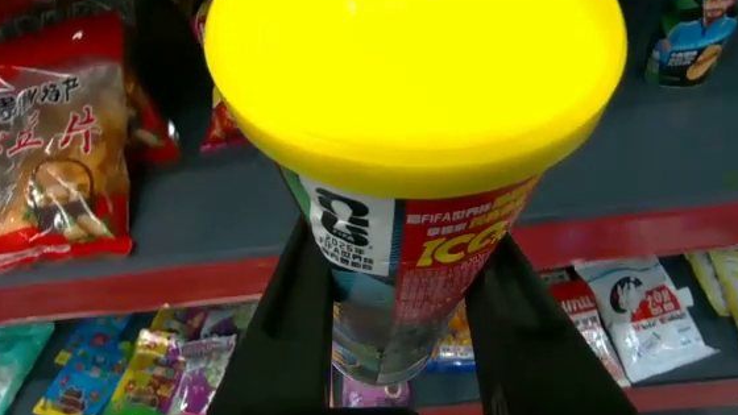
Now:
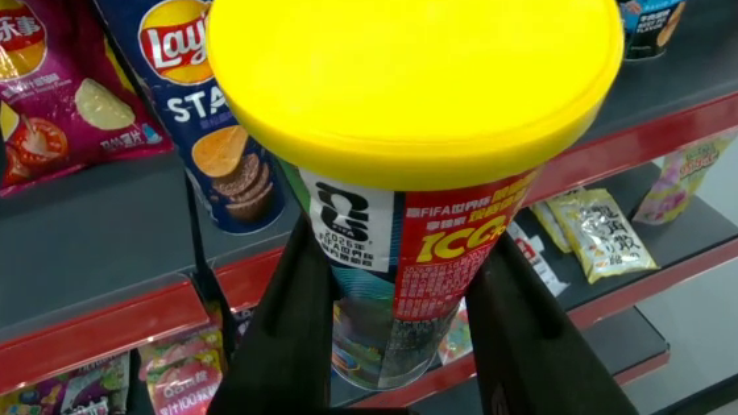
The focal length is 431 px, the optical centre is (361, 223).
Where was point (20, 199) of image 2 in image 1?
[214, 156]
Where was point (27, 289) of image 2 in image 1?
[211, 229]
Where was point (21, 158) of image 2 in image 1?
[222, 123]
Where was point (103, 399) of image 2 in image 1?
[233, 334]
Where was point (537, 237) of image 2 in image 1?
[686, 289]
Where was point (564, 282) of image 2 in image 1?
[712, 347]
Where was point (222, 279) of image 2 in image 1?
hidden
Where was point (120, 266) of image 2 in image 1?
[282, 226]
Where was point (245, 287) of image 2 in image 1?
hidden
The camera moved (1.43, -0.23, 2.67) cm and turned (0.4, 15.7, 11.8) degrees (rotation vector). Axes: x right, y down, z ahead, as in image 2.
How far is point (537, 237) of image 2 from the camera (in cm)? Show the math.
In image 1: (686, 289)
Lens distortion: small
Without the rotation = (686, 289) rotated by (-0.4, -15.7, -11.8) degrees = (535, 235)
Disparity in x = 535 - 537 = -2 px, too small to triangulate
Depth by eye ≈ 78.6 cm
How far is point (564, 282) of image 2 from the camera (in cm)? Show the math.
In image 1: (712, 347)
Lens distortion: small
Without the rotation = (712, 347) rotated by (-0.4, -15.7, -11.8) degrees = (563, 278)
Disparity in y = 278 - 282 = -4 px, too small to triangulate
Depth by eye ≈ 74.7 cm
